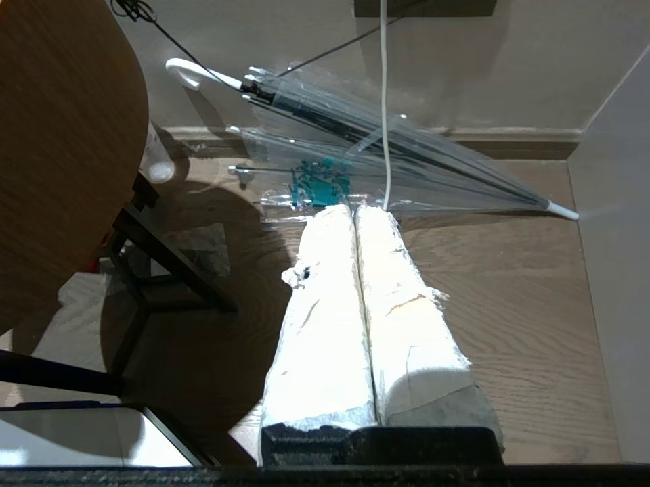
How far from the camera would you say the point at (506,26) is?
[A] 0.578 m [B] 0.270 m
[A]
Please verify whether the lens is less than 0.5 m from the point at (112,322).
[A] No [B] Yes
[A]
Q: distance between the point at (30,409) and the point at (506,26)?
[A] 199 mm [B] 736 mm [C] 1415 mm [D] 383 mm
[B]
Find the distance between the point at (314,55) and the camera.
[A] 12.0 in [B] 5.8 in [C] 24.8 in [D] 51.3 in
[C]
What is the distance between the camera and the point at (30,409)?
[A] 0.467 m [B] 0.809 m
[A]
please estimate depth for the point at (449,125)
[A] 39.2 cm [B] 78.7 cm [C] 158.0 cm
[B]
